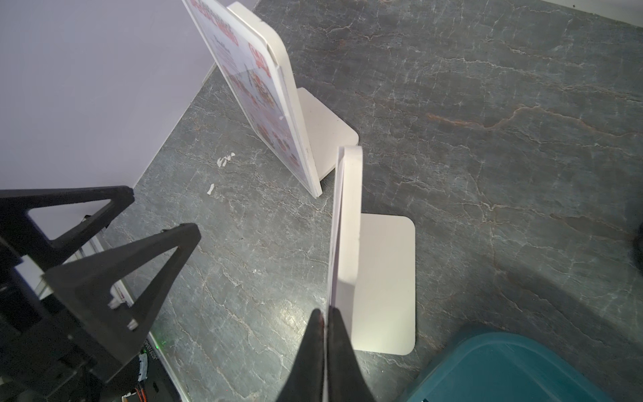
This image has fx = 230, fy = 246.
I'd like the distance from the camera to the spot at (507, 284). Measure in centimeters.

Around 24.5 centimeters

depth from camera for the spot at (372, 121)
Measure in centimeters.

Around 32.8 centimeters

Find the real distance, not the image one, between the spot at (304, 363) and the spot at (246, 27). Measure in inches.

Around 6.4 inches

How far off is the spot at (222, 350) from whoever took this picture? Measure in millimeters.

Around 331 millimeters

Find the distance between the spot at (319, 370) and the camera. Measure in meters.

Around 0.068 meters

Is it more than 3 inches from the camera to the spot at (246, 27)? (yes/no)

Yes

